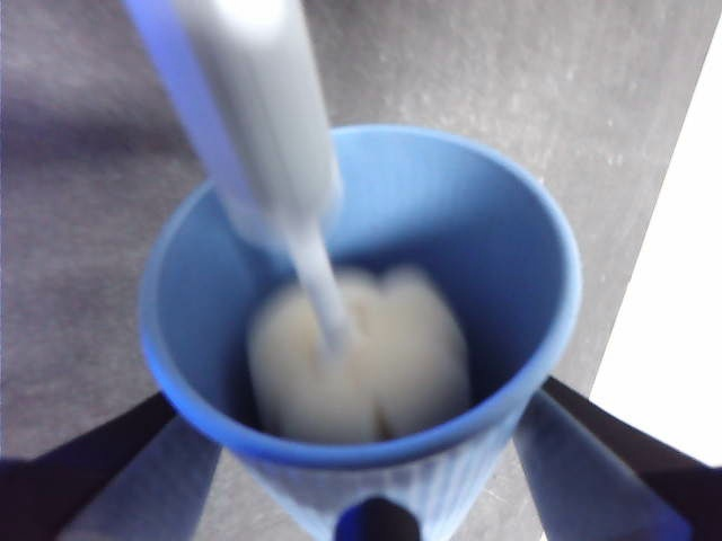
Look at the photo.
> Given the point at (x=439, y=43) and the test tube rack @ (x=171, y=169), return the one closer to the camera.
Not in the image
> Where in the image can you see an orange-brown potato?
Not in frame
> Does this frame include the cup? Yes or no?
Yes
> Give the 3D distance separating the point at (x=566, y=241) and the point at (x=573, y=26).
30 centimetres
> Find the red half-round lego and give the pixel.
No red half-round lego visible
